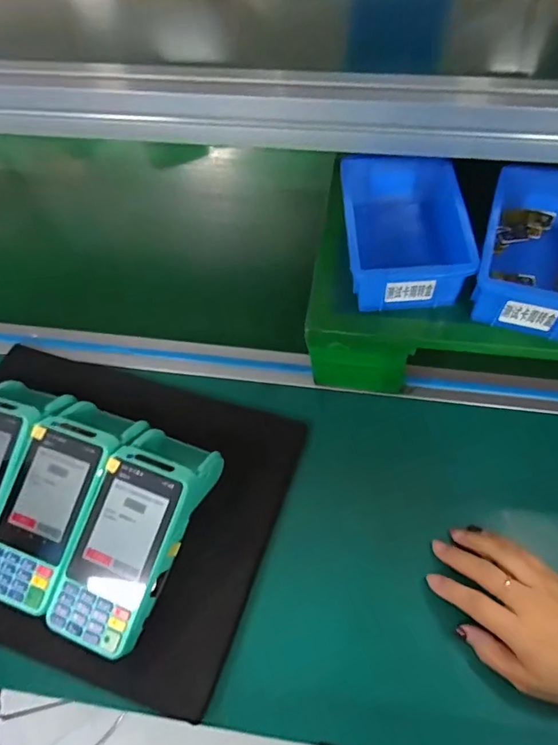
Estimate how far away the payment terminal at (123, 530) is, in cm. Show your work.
Endpoints: (177, 441), (75, 644)
Real size ≈ 19.1 cm
Size in pixels = √((177 − 75)² + (644 − 441)²) = 227 px
Focal length ≈ 430 px
Depth = focal length × real size / size in pixels = 430 × 19.1 / 227 = 36.2 cm
